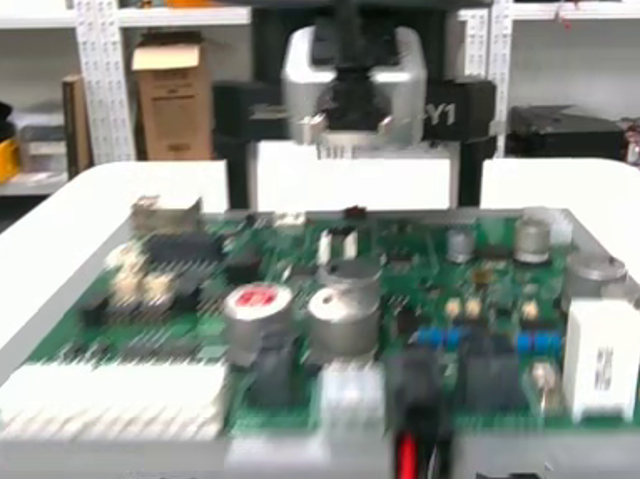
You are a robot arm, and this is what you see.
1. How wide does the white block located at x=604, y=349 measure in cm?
Something like 1.7 centimeters.
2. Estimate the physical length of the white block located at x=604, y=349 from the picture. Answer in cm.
Probably 2.8 centimeters.
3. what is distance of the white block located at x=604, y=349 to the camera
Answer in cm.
Close to 16.2 centimeters.
